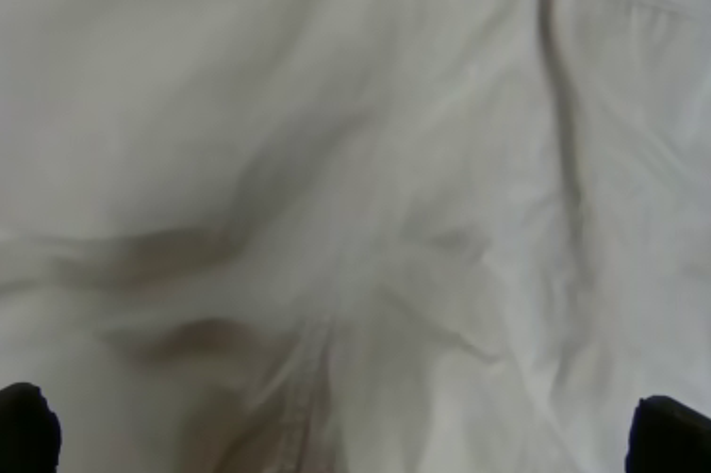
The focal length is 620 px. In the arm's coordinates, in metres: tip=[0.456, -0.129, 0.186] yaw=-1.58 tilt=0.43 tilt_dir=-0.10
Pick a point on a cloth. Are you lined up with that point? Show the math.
Cloth: at (363, 161)
Going straight down, the gripper lands at: (322, 263)
Error right in the picture ≈ 0.019 m
Error up in the picture ≈ 0.048 m
Picture right, in the arm's axes = (cos(yaw), sin(yaw)) = (cos(-1.58), sin(-1.58)) = (-0.009, -1.000)
Picture up, in the arm's axes = (-sin(yaw), cos(yaw)) = (1.000, -0.009)
Move = error right × picture right + error up × picture up = 0.019 × (-0.009, -1.000) + 0.048 × (1.000, -0.009) = (0.048, -0.019) m
Goal = tip + move = (0.456, -0.129) + (0.048, -0.019) = (0.504, -0.148) m
Distance to move = √(0.048² + (-0.019)²) = 0.052 m
Lined up (within 0.02 m)? 0.052 ≥ 0.02, so no
